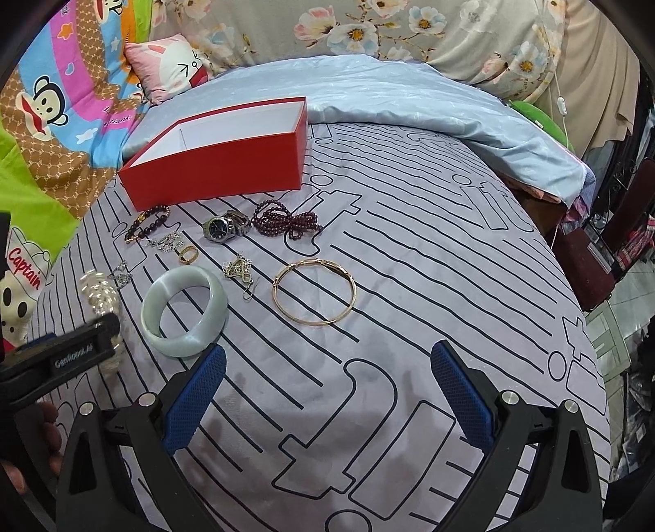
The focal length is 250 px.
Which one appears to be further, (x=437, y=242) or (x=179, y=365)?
(x=437, y=242)

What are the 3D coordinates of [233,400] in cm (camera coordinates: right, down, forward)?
(-5.9, 7.7, 13.6)

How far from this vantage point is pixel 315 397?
0.453 ft

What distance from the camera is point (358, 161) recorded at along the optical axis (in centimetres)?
29.7

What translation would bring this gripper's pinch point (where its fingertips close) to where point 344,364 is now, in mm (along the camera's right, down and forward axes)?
(9, 19, 21)

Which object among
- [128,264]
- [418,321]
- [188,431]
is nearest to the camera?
[188,431]

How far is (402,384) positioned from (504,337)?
0.292 ft

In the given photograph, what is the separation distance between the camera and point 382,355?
6.02 inches

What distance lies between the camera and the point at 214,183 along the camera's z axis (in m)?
0.245

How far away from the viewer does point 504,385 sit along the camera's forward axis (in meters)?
0.131

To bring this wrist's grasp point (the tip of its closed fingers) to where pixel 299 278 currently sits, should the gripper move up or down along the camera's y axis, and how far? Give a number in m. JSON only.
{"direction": "up", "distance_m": 0.034}

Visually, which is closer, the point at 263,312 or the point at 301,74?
the point at 263,312

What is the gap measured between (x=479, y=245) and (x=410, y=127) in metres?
0.306

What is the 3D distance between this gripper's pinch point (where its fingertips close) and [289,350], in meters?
0.040

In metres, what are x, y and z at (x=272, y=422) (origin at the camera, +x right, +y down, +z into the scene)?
(-0.033, 0.086, 0.128)

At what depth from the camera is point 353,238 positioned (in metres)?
0.215

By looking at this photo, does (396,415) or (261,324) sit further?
(261,324)

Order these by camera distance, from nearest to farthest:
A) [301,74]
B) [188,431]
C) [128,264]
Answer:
[188,431]
[128,264]
[301,74]

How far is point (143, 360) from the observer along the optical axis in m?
0.148

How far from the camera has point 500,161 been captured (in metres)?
0.381

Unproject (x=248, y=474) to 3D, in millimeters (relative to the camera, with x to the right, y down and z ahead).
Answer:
(-46, 114, 106)

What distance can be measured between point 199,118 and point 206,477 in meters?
0.467

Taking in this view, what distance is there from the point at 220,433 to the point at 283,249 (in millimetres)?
150

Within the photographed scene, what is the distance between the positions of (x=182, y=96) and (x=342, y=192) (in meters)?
0.851

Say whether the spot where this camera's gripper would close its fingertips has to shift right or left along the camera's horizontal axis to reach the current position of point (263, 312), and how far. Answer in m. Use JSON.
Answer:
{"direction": "left", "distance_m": 0.048}

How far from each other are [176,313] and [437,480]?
8.55 inches

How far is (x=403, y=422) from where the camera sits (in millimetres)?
126
